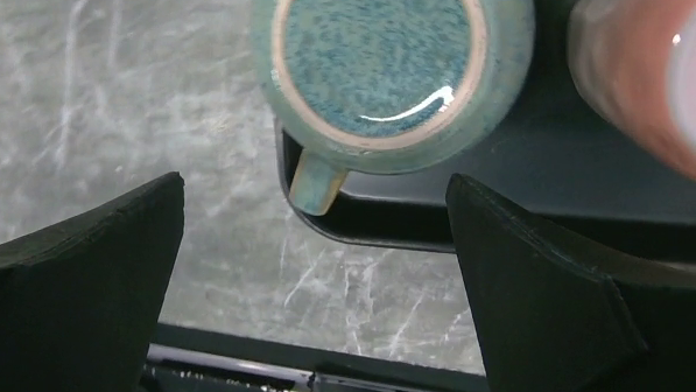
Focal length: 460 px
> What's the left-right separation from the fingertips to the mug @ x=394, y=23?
right by 2.5 cm
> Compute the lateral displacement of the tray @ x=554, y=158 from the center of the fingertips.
right by 11.6 cm
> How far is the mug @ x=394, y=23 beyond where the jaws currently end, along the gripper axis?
4.0 cm
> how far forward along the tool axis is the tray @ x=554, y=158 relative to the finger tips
5.4 cm
